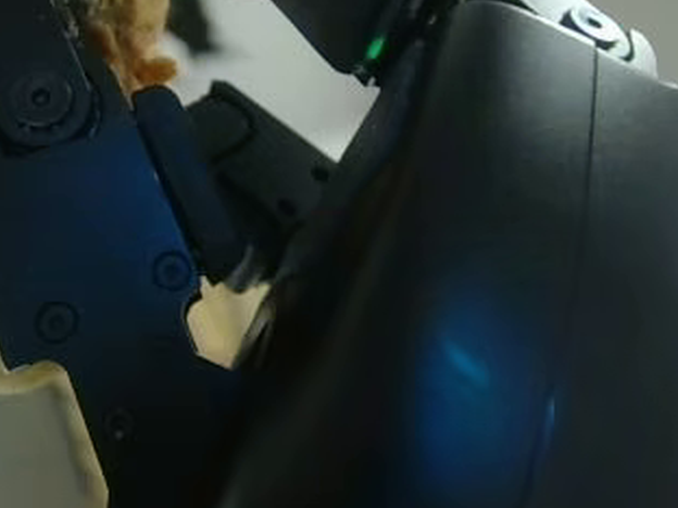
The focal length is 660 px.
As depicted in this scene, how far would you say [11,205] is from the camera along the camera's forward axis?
0.071 metres

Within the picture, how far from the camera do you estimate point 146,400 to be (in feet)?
0.232

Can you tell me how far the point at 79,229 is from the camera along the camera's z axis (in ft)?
0.234

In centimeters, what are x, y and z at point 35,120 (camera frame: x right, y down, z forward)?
(-3.5, -1.5, 7.1)

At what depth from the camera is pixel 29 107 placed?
71mm

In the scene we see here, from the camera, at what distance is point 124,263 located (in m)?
0.072

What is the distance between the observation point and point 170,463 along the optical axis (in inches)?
2.78

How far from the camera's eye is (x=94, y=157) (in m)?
0.072

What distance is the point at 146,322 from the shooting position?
7.1 cm

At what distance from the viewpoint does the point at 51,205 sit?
0.071m
